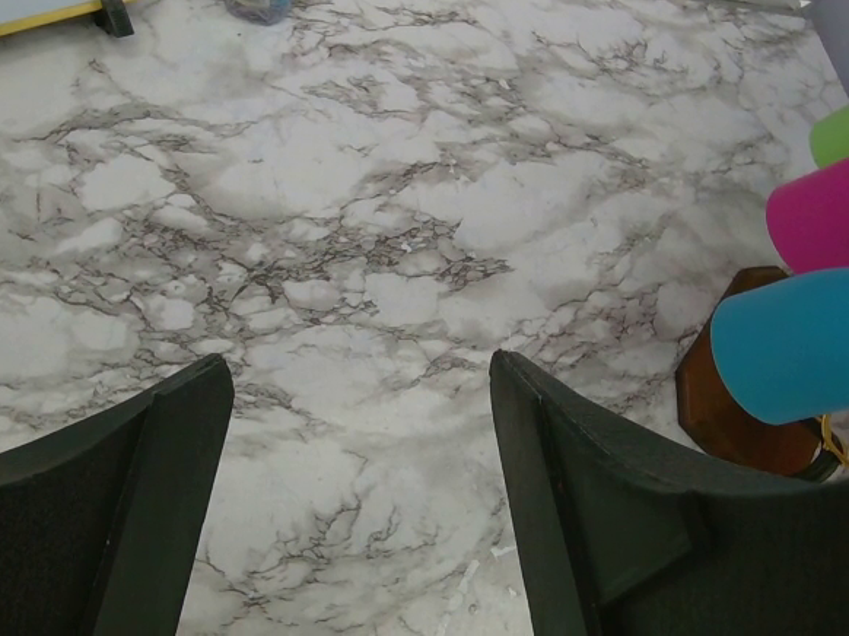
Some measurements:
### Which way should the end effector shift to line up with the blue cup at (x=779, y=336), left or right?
For the blue cup at (x=779, y=336), it's right.

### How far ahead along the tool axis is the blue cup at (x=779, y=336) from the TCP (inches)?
3.9 inches along the approach axis.

